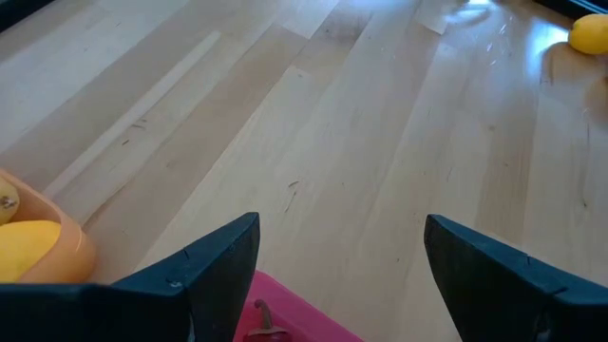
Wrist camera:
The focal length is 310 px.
> Measure the gap from the fingertips to the yellow lemon at (28, 237). Give it in mm. Leave out the unit.
175
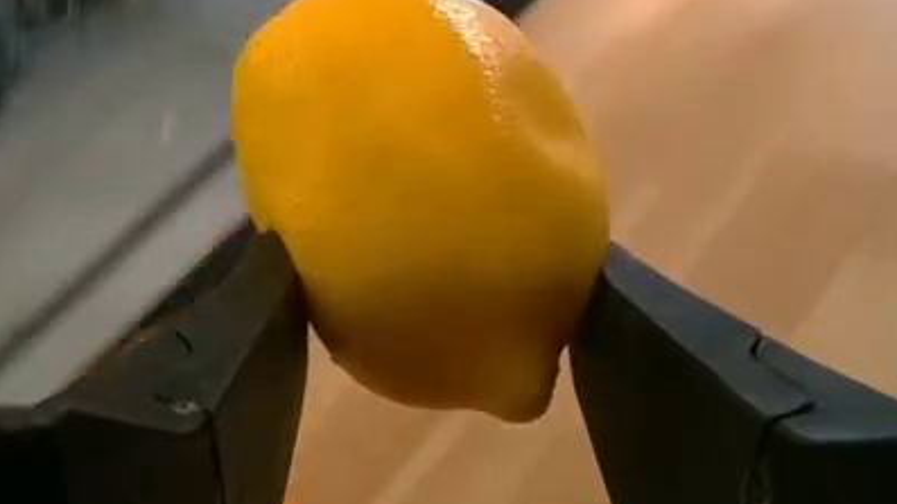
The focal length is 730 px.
> Measure the gap from the fingertips to the yellow lemon at (419, 159). Give it in mm. Leave out the unit.
27
